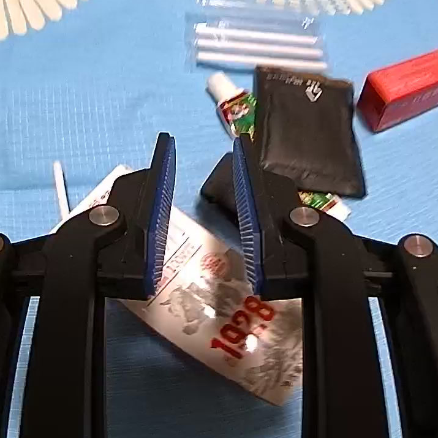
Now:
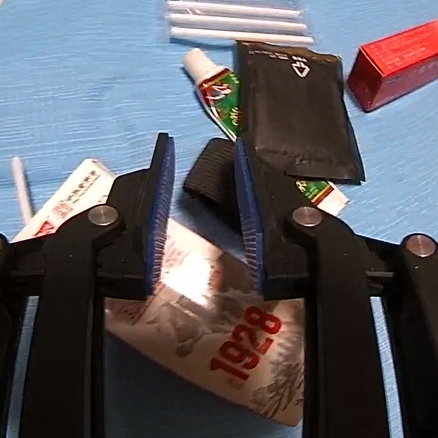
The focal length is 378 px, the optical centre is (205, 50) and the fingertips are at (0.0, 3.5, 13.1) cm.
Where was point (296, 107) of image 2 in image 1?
[306, 127]
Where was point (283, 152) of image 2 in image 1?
[292, 167]
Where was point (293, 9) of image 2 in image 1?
[311, 36]
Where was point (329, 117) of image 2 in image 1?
[337, 137]
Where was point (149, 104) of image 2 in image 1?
[175, 120]
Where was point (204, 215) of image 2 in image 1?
[218, 219]
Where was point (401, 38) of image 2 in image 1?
[408, 66]
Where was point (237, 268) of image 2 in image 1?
[239, 263]
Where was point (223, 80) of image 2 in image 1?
[243, 101]
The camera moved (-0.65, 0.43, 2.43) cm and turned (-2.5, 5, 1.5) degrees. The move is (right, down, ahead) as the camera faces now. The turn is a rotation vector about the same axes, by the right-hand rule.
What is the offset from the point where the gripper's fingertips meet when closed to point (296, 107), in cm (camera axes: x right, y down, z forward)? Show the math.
Same point in image 1: (306, 127)
Lens distortion: too large to triangulate
Depth ≈ 19.4 cm
Right of the camera = (x - centre x) · depth / focal length = (296 - 205) · 19.4 / 378 = 4.7 cm
Down from the camera = (y - centre y) · depth / focal length = (107 - 50) · 19.4 / 378 = 2.9 cm
Offset = (right, down, depth) - fingertips = (4.7, 2.9, 19.4) - (0.0, 3.5, 13.1) = (4.7, -0.6, 6.3) cm
Between the fingers? no
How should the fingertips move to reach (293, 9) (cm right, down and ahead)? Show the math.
Same point in image 1: (311, 36)
Lens distortion: too large to triangulate
Depth ≈ 25.5 cm
Right of the camera = (x - centre x) · depth / focal length = (293 - 205) · 25.5 / 378 = 5.9 cm
Down from the camera = (y - centre y) · depth / focal length = (9 - 50) · 25.5 / 378 = -2.8 cm
Offset = (right, down, depth) - fingertips = (5.9, -2.8, 25.5) - (0.0, 3.5, 13.1) = (5.9, -6.3, 12.4) cm
Between the fingers? no
